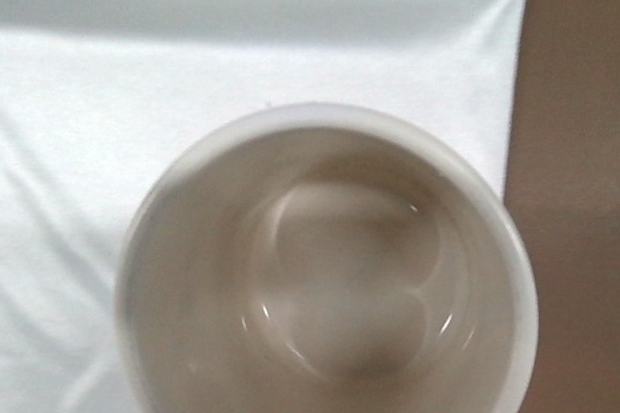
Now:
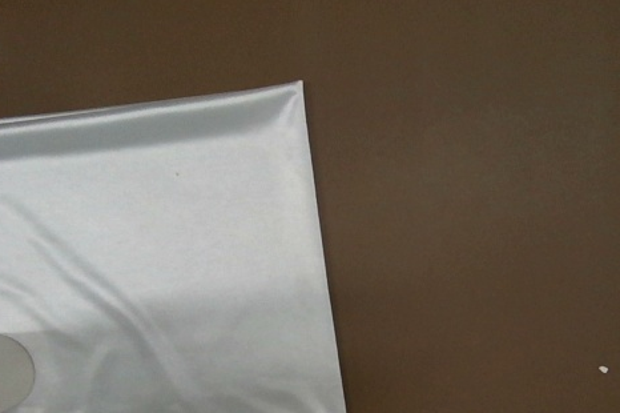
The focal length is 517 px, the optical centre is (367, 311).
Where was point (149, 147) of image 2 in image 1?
[230, 48]
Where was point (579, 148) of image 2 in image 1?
out of view
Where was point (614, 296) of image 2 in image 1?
out of view
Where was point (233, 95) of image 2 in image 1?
out of view
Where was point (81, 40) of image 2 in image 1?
out of view
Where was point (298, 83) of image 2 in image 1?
out of view
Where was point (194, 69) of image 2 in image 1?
out of view
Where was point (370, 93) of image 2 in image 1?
out of view
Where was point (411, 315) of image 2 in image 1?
out of view
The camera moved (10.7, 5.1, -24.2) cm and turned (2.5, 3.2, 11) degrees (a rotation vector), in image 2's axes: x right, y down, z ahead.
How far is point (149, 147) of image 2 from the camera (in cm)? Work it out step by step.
In image 1: (230, 48)
Lens distortion: small
Without the rotation = (230, 48) rotated by (-2.5, -3.2, -11) degrees = (156, 104)
Shift in y = 104 − 147 = -43 px
Pixels from centre = 104 − 311 = -207 px
Depth = (focal length × move down − pixels from centre × move ahead) / shift = (517 × 5.1 − (-207) × (-24.2)) / (-43) = (2636.7 − 5009.4) / (-43) = -2372.7 / (-43) = 55.2 cm
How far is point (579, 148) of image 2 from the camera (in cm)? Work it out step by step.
In image 1: out of view, so can't triangulate
Estimated depth ≈ 55.7 cm
